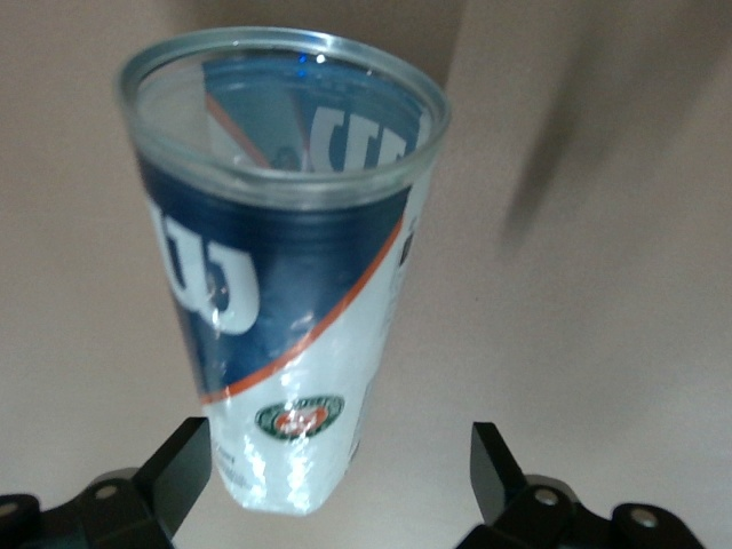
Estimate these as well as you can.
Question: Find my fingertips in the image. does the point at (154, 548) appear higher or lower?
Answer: lower

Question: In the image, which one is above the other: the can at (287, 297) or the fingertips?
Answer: the can at (287, 297)

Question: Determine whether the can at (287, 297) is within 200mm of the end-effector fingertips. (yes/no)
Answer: yes

